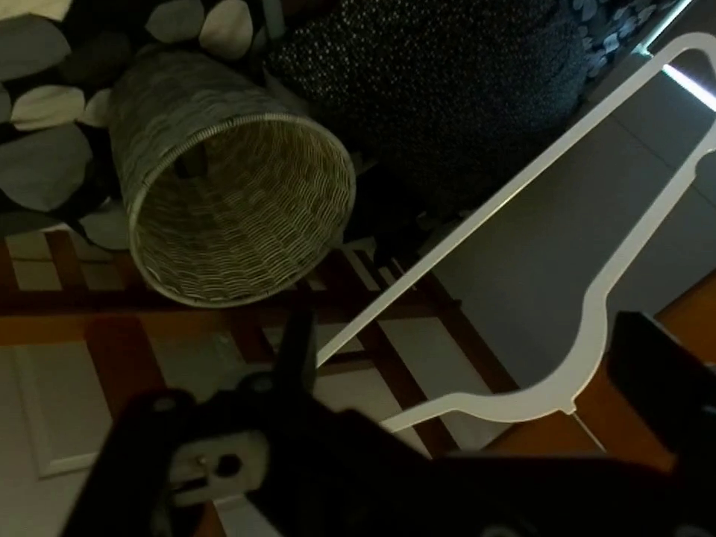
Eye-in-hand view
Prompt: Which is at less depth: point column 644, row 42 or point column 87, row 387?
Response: point column 87, row 387

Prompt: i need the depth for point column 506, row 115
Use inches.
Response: 38.2

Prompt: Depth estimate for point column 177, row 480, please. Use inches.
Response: 3.7

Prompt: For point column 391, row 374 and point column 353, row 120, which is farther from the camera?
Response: point column 391, row 374

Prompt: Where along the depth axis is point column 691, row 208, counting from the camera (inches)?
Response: 50.4

